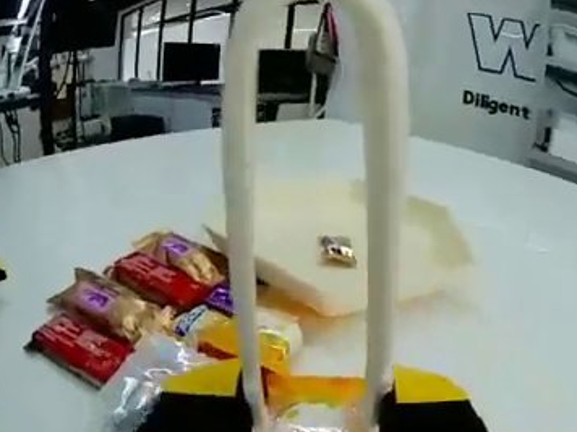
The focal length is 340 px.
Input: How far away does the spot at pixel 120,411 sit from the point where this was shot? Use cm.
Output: approx. 11.5 cm
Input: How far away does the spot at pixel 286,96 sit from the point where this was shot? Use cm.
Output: approx. 247.9 cm
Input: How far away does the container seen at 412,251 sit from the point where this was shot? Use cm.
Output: approx. 28.0 cm
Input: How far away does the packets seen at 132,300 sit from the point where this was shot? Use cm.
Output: approx. 18.1 cm
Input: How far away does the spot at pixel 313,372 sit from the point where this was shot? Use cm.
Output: approx. 16.7 cm
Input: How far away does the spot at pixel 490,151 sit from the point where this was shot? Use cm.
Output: approx. 218.4 cm
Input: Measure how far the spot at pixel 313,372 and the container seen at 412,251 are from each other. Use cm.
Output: approx. 15.6 cm
